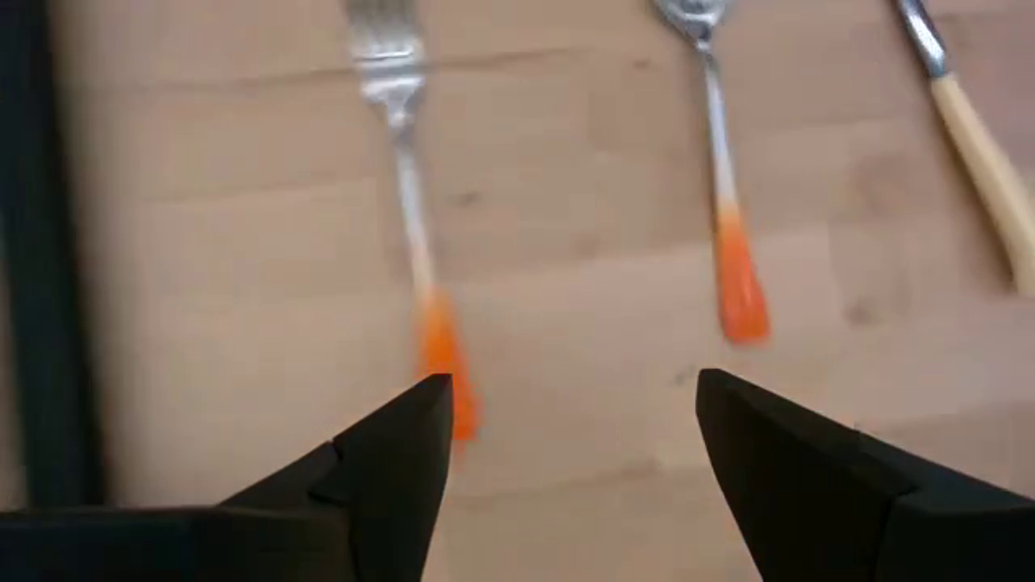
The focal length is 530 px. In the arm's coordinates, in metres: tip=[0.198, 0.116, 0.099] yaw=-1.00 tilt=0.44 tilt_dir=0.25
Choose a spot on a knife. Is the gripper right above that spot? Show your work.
Knife: at (971, 130)
Where the gripper would land: (507, 359)
Gap right in the image ~ 0.233 m
Gap up in the image ~ 0.112 m
Image right, in the arm's axes = (cos(yaw), sin(yaw)) = (cos(-1.00), sin(-1.00)) = (0.540, -0.841)
Image up, in the arm's axes = (-sin(yaw), cos(yaw)) = (0.841, 0.540)
Move = gap right * image right + gap up * image up = 0.233 * (0.540, -0.841) + 0.112 * (0.841, 0.540) = (0.220, -0.135) m
New position = tip + move = (0.198, 0.116) + (0.220, -0.135) = (0.418, -0.019) m
Length of the move = sqrt(0.220**2 + (-0.135)**2) = 0.258 m
Lined up (within 0.02 m)? 0.258 >= 0.02, so no
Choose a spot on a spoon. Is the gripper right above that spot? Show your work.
Spoon: at (720, 180)
Where the gripper would land: (507, 359)
Gap right in the image ~ 0.098 m
Gap up in the image ~ 0.080 m
Image right, in the arm's axes = (cos(yaw), sin(yaw)) = (cos(-1.00), sin(-1.00)) = (0.540, -0.841)
Image up, in the arm's axes = (-sin(yaw), cos(yaw)) = (0.841, 0.540)
Move = gap right * image right + gap up * image up = 0.098 * (0.540, -0.841) + 0.080 * (0.841, 0.540) = (0.120, -0.039) m
New position = tip + move = (0.198, 0.116) + (0.120, -0.039) = (0.318, 0.077) m
Length of the move = sqrt(0.120**2 + (-0.039)**2) = 0.126 m
Lined up (within 0.02 m)? 0.126 >= 0.02, so no
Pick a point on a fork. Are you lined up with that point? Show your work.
Fork: at (413, 243)
Where the gripper would land: (507, 359)
Gap right in the image ~ -0.040 m
Gap up in the image ~ 0.049 m
Image right, in the arm's axes = (cos(yaw), sin(yaw)) = (cos(-1.00), sin(-1.00)) = (0.540, -0.841)
Image up, in the arm's axes = (-sin(yaw), cos(yaw)) = (0.841, 0.540)
Move = gap right * image right + gap up * image up = -0.040 * (0.540, -0.841) + 0.049 * (0.841, 0.540) = (0.020, 0.060) m
New position = tip + move = (0.198, 0.116) + (0.020, 0.060) = (0.218, 0.176) m
Length of the move = sqrt(0.020**2 + 0.060**2) = 0.063 m
Lined up (within 0.02 m)? 0.063 >= 0.02, so no
